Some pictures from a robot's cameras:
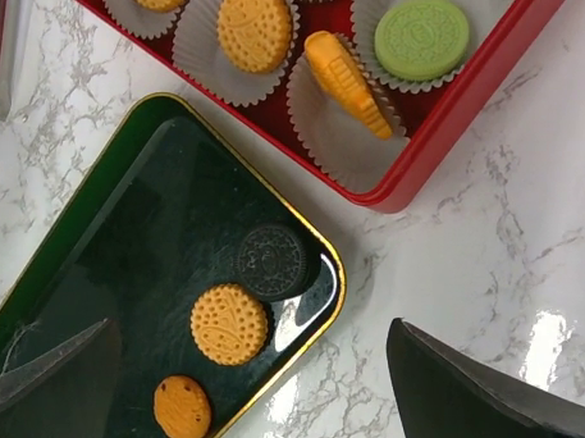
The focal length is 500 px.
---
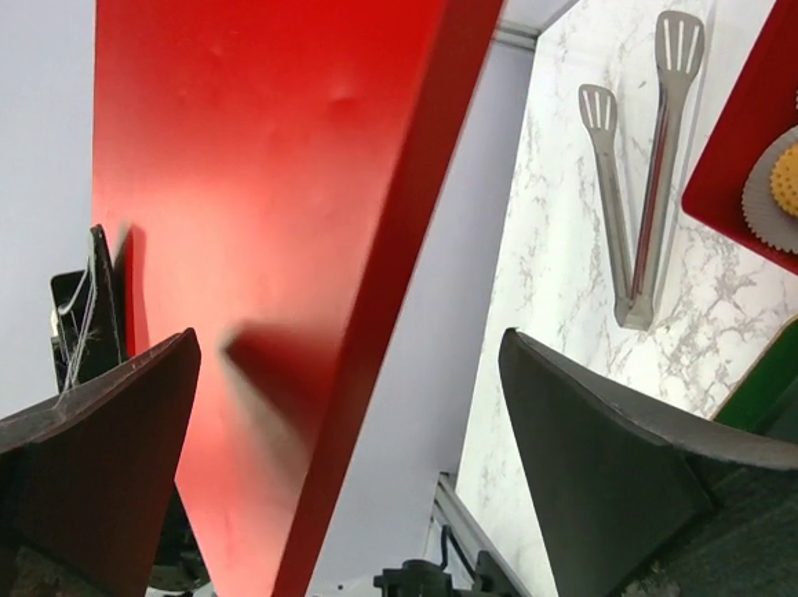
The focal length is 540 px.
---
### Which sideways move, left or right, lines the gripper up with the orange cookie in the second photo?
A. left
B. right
B. right

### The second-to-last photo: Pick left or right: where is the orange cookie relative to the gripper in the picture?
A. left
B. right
A. left

